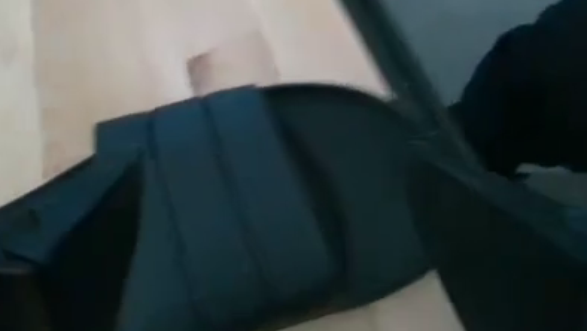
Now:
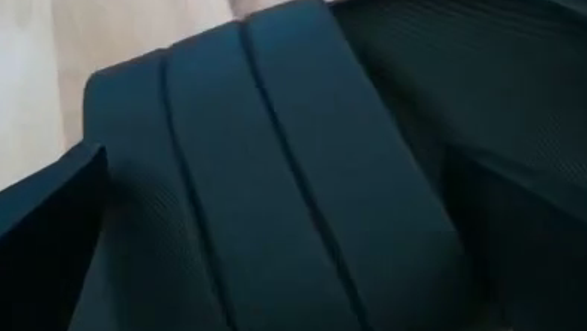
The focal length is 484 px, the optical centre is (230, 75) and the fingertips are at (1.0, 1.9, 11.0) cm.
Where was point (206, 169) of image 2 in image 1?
[178, 199]
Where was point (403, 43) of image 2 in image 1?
[307, 125]
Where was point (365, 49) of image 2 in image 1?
[282, 125]
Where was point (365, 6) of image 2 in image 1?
[285, 96]
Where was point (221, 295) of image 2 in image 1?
[186, 279]
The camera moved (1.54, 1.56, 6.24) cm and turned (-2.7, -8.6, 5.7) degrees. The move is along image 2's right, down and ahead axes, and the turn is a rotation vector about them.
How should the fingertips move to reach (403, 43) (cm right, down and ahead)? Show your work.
In image 1: (307, 125)
Lens distortion: small
Corrected for the turn = (307, 125) rotated by (2.7, 8.6, -5.7) degrees = (387, 92)
Disparity in y = 92 - 43 = 49 px
Pixels from centre = 92 - 75 = 17 px
Depth = (focal length * move down - pixels from centre * move ahead) / disparity = (484 * 1.56 - 17 * 6.24) / 49 = (755.04 - 106.08) / 49 = 648.96 / 49 = 13.2 cm
Right of the camera = (x - centre x) * depth / focal length = (403 - 230) * 13.2 / 484 = 4.7 cm
Down from the camera = (y - centre y) * depth / focal length = (43 - 75) * 13.2 / 484 = -0.9 cm
Offset = (right, down, depth) - fingertips = (4.7, -0.9, 13.2) - (1.0, 1.9, 11.0) = (3.7, -2.8, 2.2) cm
Between the fingers? no
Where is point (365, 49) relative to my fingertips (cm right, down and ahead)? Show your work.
In image 1: (282, 125)
Lens distortion: small
Corrected for the turn = (282, 125) rotated by (2.7, 8.6, -5.7) degrees = (361, 94)
Disparity in y = 94 - 49 = 45 px
Pixels from centre = 94 - 75 = 19 px
Depth = (focal length * move down - pixels from centre * move ahead) / disparity = (484 * 1.56 - 19 * 6.24) / 45 = (755.04 - 118.56) / 45 = 636.48 / 45 = 14.1 cm
Right of the camera = (x - centre x) * depth / focal length = (365 - 230) * 14.1 / 484 = 3.9 cm
Down from the camera = (y - centre y) * depth / focal length = (49 - 75) * 14.1 / 484 = -0.8 cm
Offset = (right, down, depth) - fingertips = (3.9, -0.8, 14.1) - (1.0, 1.9, 11.0) = (2.9, -2.7, 3.1) cm
Between the fingers? no
